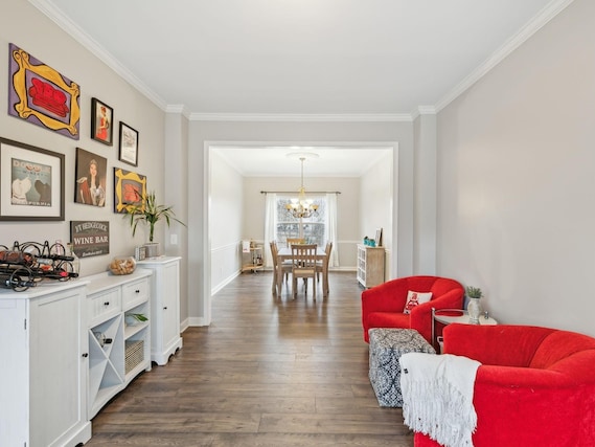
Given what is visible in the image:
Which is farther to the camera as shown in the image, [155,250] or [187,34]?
[155,250]

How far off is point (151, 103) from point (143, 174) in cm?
79

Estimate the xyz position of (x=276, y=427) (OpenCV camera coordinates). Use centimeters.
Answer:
(-14, 133, 201)

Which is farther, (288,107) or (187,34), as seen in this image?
(288,107)

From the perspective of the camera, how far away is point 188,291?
153 inches

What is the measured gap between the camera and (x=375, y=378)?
2305mm

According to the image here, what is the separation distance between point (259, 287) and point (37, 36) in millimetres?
5022

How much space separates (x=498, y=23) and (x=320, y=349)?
3.12m

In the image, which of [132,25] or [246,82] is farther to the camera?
[246,82]

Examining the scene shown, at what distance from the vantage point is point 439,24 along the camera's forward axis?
2107mm

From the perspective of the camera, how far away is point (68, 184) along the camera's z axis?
2.21 meters

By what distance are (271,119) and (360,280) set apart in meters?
3.98

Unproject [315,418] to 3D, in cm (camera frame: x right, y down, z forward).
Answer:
(12, 132, 209)

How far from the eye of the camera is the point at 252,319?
13.6 ft

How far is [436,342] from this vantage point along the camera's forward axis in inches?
103

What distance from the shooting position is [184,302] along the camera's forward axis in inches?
150

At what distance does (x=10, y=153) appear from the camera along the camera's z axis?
1.72 metres

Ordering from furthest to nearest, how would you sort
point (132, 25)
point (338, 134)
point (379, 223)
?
point (379, 223)
point (338, 134)
point (132, 25)

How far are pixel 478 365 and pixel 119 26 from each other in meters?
2.98

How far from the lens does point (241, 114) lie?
383 cm

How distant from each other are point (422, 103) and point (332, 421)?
10.7ft

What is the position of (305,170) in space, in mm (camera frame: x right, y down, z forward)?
(215, -1339, 7744)

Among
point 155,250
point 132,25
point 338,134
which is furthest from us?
point 338,134
